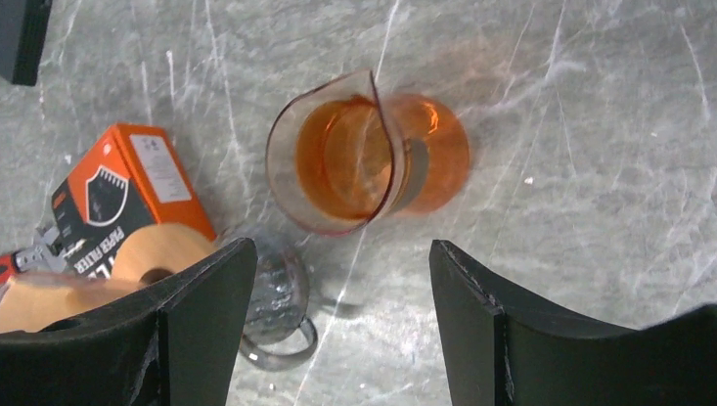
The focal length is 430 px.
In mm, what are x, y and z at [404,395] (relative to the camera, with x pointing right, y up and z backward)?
(37, -157, -349)

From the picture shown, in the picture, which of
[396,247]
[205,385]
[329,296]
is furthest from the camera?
[329,296]

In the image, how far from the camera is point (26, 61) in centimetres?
49.3

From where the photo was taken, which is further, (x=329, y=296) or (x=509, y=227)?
(x=329, y=296)

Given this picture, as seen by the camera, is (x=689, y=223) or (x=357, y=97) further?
(x=689, y=223)

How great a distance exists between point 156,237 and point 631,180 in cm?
31.6

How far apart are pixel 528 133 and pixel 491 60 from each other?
0.056 metres

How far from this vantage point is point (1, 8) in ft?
1.581

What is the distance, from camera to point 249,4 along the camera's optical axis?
366 mm

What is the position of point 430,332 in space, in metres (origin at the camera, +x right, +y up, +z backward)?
(0.056, -0.100, -0.332)

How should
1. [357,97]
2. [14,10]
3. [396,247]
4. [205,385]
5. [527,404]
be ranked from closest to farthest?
1. [527,404]
2. [205,385]
3. [357,97]
4. [396,247]
5. [14,10]

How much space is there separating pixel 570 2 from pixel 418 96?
0.369ft

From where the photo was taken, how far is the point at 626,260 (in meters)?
0.269

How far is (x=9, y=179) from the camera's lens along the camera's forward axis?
566mm

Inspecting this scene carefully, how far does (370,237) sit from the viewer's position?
1.130ft

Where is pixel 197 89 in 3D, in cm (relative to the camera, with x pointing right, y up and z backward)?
(-15.5, 10.9, -40.3)

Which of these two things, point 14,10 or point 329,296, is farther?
point 14,10

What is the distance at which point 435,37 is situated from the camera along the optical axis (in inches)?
11.88

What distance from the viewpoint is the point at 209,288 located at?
105mm

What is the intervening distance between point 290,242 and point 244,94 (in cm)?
13.9

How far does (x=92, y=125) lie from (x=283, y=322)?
0.331 meters

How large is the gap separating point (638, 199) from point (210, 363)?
26.5 cm

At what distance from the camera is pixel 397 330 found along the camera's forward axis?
0.344 metres
